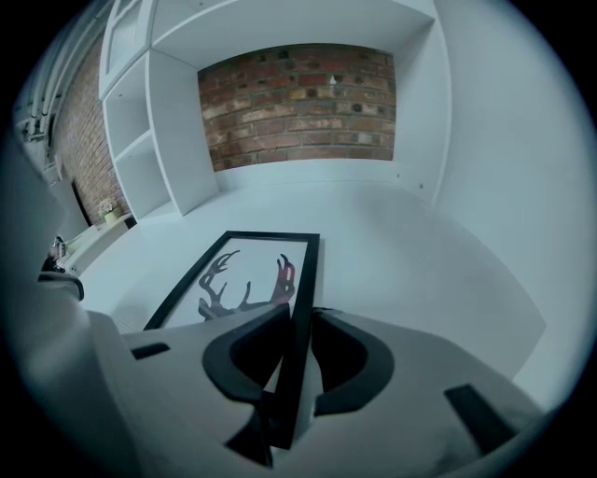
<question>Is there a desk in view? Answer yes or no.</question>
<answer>Yes</answer>
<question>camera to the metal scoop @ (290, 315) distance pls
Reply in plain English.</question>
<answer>This photo doesn't show any metal scoop.</answer>
